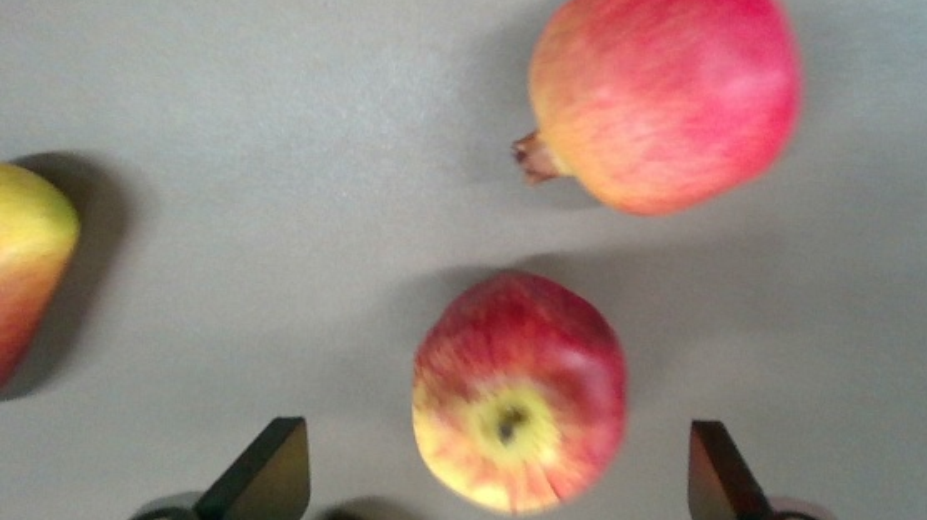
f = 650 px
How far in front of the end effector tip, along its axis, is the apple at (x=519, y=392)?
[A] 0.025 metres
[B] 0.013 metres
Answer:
A
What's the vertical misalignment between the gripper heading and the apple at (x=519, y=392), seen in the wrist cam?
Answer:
Up: 0.007 metres
